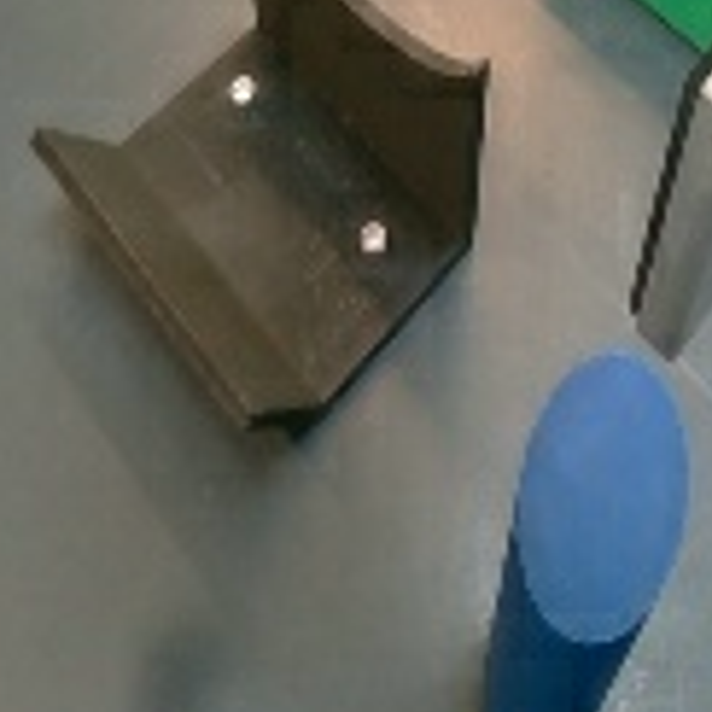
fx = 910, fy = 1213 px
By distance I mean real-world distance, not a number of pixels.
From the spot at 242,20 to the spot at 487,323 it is 6.0 inches.
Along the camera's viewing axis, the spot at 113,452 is 12.5 inches out.
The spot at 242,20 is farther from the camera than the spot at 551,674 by 7.3 inches.
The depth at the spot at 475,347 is 12.8 inches.
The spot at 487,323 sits 13.0 inches from the camera.
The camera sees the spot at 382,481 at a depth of 12.2 inches.
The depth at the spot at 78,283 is 13.5 inches.
